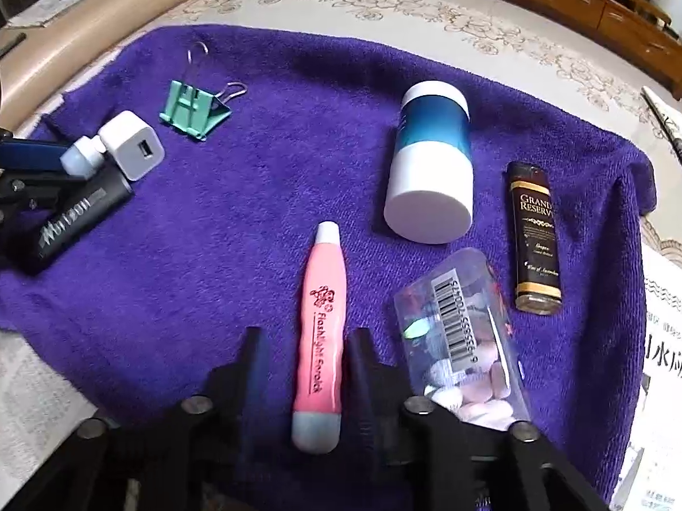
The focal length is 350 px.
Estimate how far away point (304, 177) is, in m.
0.169
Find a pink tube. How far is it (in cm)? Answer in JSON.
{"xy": [317, 404], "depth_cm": 10.8}
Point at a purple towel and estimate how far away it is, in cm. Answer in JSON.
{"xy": [155, 298], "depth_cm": 14.4}
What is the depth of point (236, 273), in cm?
14.7
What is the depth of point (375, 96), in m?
0.189
